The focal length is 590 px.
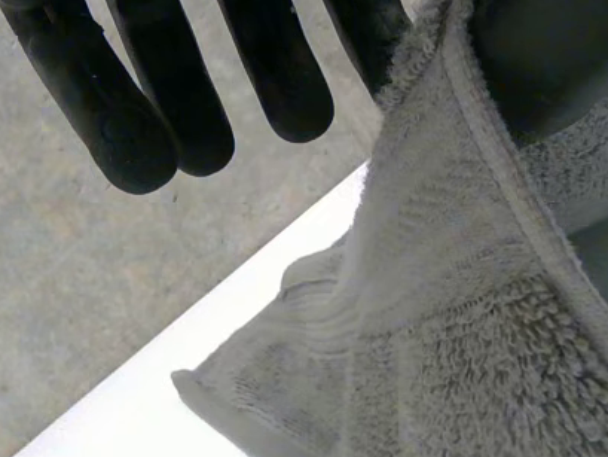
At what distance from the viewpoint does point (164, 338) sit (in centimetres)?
58.3

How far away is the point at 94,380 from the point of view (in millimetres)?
592

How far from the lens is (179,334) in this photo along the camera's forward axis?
571 mm

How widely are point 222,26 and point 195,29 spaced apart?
0.028 meters

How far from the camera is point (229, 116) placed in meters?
0.606

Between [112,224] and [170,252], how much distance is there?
64mm

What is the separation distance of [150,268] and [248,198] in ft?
0.406

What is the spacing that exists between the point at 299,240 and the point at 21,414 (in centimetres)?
31.6

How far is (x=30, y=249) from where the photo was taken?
55.8 cm

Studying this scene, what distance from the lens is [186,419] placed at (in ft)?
1.373

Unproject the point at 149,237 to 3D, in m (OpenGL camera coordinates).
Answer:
(-0.157, -0.008, -0.594)

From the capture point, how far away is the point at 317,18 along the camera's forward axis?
2.054ft

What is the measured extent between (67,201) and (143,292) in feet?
0.384

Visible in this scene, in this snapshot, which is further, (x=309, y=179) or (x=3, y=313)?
(x=309, y=179)

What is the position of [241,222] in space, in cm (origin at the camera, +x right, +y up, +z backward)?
(-6.6, 0.7, -62.4)

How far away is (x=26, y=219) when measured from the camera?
1.815ft

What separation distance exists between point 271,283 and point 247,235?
0.353 ft

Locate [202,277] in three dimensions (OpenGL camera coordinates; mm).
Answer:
(-106, -51, -616)

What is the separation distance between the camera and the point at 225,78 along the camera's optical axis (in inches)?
23.62
